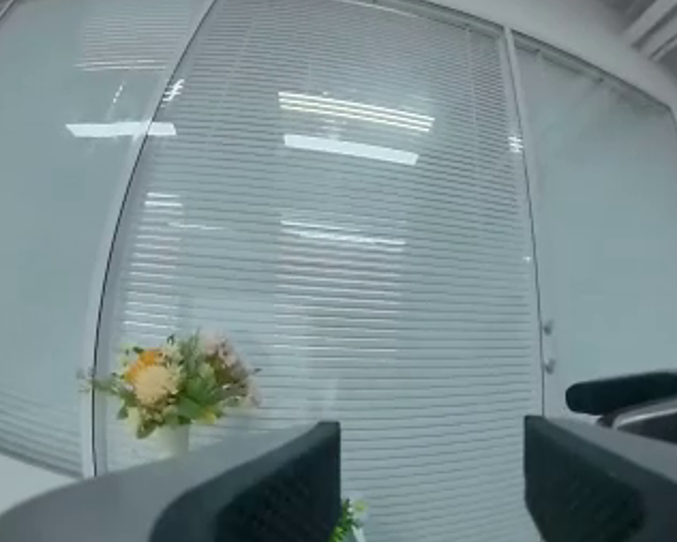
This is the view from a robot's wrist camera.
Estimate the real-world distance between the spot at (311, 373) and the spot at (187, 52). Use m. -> Somewhere around 0.890 metres.
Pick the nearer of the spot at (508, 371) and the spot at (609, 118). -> The spot at (508, 371) is the nearer one.
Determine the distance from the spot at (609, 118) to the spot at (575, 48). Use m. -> roughly 0.357 metres
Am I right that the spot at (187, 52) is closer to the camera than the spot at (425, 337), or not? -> nope
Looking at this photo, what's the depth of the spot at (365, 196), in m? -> Looks like 0.731 metres.
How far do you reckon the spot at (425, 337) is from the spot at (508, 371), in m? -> Just about 0.220 metres.
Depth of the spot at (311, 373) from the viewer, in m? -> Close to 0.641 metres.
